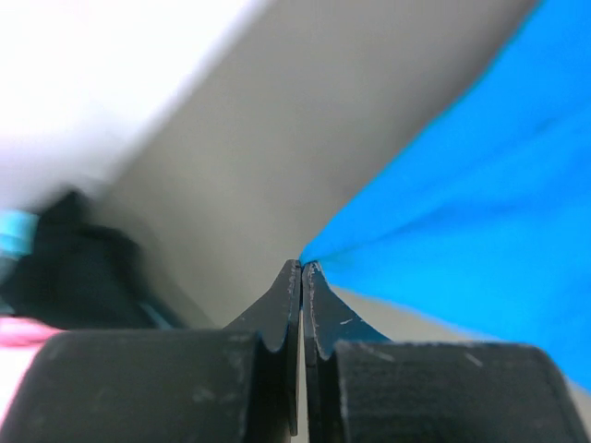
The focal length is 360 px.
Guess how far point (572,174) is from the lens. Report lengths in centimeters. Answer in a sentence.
The distance between the lens and point (572,174) is 29.7cm.
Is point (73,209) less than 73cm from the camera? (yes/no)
Yes.
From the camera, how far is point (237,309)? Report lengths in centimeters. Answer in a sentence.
In camera coordinates, point (237,309) has a depth of 45.5cm.
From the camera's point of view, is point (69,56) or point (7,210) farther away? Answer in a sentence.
Seen from the camera, of point (7,210) and point (69,56) the further one is point (7,210).
